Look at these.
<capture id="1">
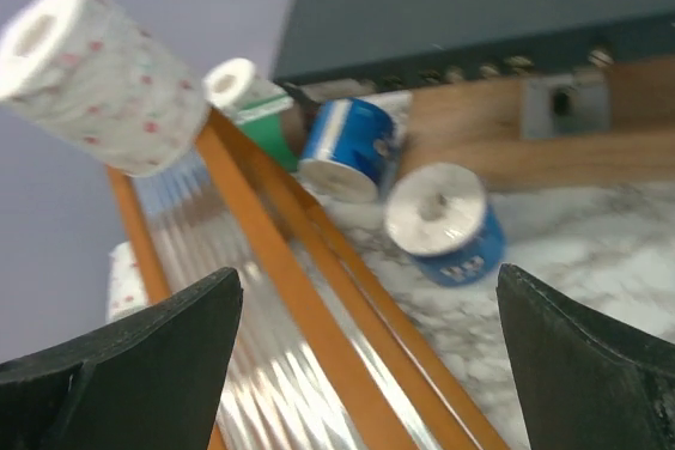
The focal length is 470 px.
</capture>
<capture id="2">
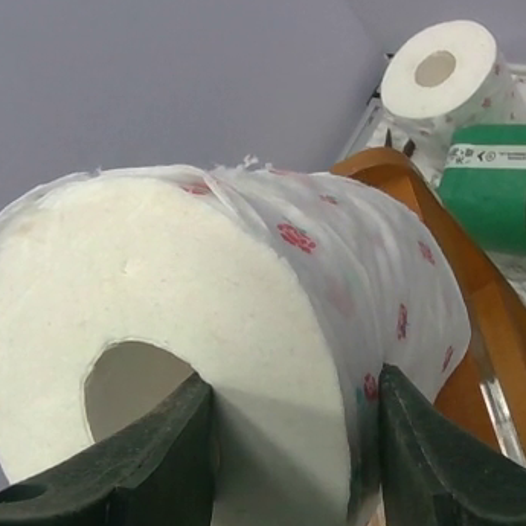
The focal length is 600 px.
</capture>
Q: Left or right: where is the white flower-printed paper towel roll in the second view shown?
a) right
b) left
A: a) right
